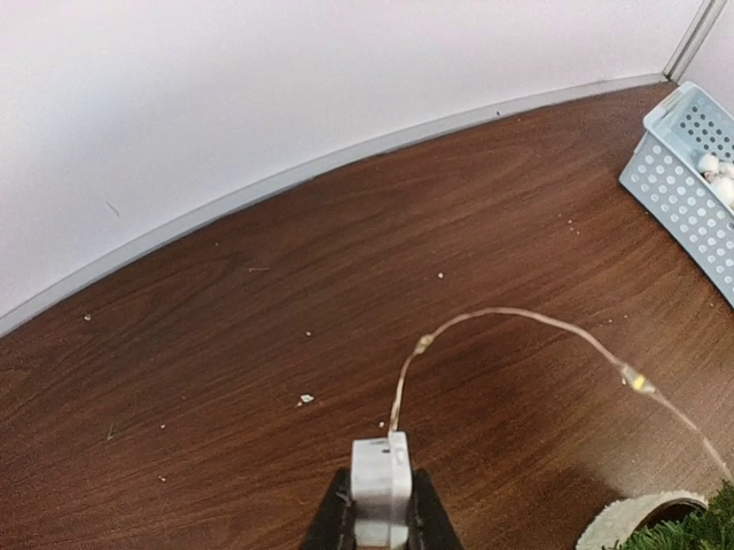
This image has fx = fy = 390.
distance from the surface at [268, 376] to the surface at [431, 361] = 0.118 m
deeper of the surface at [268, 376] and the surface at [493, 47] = the surface at [493, 47]
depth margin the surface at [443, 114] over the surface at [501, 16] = 0.090 m
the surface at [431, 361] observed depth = 0.274 m
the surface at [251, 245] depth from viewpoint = 0.309 m
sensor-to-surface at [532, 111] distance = 0.395 m
